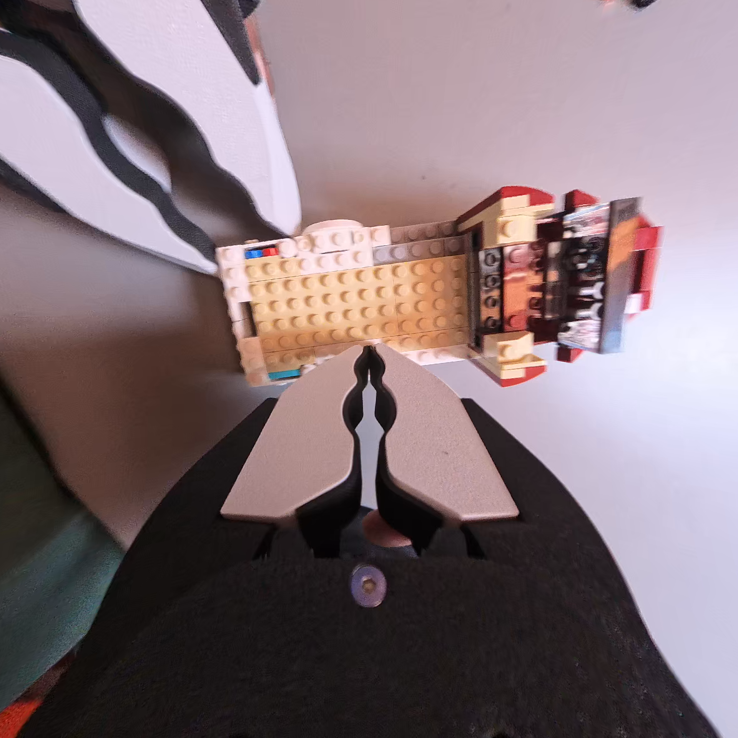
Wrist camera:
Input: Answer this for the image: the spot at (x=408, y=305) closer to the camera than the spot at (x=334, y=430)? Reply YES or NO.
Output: NO
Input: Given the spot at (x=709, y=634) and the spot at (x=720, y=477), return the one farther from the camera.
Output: the spot at (x=709, y=634)
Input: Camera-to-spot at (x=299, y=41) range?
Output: about 0.131 m
